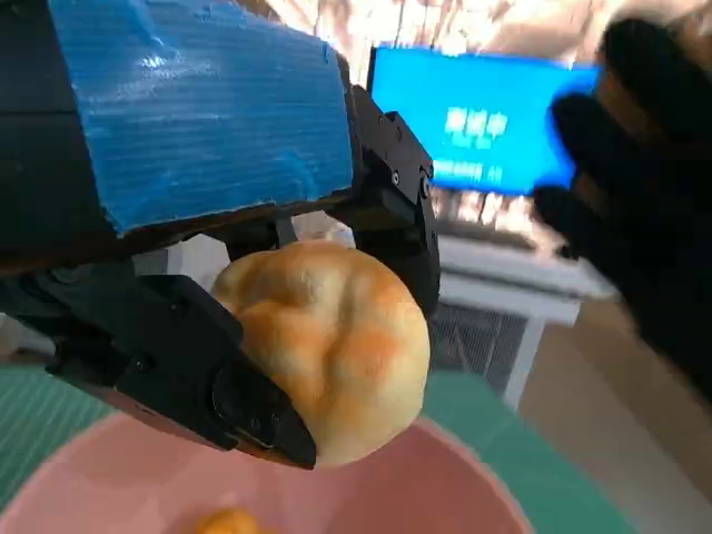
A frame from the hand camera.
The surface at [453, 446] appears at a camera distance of 231 mm.
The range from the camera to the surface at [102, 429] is 181 mm.
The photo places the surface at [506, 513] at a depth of 201 mm.
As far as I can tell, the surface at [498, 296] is 1055 mm from the camera.
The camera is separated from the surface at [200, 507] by 227 mm.
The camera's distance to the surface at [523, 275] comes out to 1024 mm.
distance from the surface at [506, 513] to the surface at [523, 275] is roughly 892 mm
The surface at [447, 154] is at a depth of 1158 mm.
